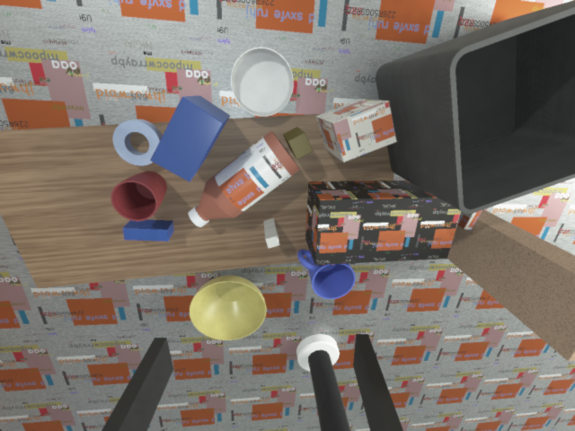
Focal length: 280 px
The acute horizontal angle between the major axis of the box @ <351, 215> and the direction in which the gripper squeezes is 2°.
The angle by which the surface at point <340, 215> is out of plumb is 90°.
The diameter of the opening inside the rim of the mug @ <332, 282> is 0.067 m.
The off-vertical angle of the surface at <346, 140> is 90°.
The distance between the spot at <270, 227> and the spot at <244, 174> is 0.107 m.
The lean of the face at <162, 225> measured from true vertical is 2°.
